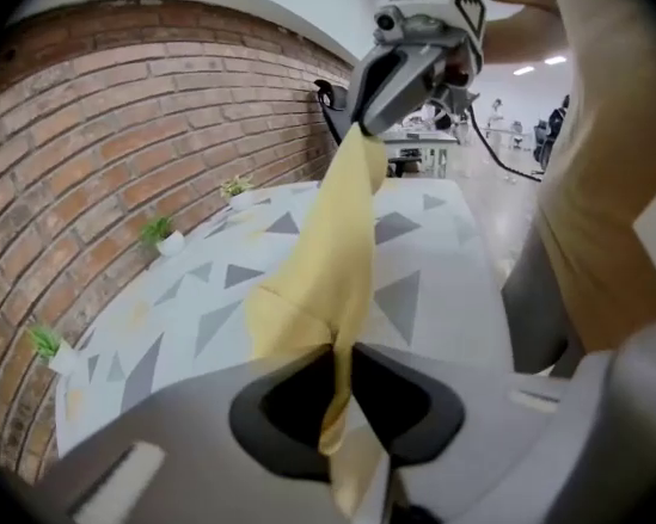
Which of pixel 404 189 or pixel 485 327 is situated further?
pixel 404 189

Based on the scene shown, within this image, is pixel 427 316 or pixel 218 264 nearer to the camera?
pixel 427 316

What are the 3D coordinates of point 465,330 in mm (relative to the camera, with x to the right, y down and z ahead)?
(104, 53, 111)

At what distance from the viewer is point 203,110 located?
1.156ft

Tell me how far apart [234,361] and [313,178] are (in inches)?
36.41

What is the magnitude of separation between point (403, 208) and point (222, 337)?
29.8 centimetres

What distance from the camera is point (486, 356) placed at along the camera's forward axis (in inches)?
3.62

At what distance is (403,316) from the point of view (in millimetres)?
135

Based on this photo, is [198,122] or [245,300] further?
[198,122]

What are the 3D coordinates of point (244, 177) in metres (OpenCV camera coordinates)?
(-0.280, -0.281, 0.535)

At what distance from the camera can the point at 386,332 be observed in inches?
5.07

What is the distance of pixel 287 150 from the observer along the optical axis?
0.688 m

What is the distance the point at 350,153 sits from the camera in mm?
133

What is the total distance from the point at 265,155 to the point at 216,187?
0.803 ft

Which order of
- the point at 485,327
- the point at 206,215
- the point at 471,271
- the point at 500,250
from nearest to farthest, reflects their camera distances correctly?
the point at 485,327 → the point at 471,271 → the point at 206,215 → the point at 500,250

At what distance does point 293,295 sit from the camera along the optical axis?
162mm

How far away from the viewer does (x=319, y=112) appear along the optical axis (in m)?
0.834

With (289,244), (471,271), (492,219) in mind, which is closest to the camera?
(471,271)

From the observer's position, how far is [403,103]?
0.108m

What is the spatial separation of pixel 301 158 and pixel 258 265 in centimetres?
74.3

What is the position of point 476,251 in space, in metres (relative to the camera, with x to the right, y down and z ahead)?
(0.166, -0.011, 0.166)

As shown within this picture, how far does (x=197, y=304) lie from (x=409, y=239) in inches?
10.91

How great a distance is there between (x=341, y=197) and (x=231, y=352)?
0.164 meters
